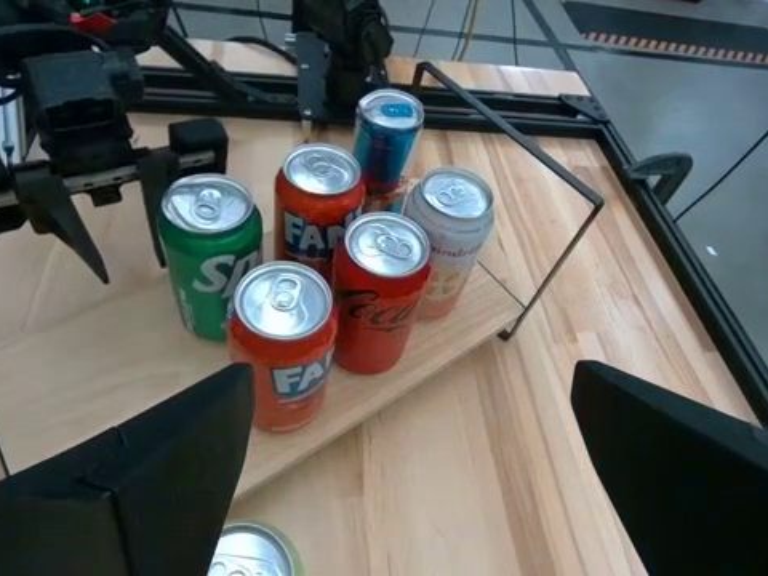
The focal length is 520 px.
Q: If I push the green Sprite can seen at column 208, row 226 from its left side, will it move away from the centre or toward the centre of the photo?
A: toward the centre
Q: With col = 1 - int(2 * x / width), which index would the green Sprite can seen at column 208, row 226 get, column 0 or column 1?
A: column 1
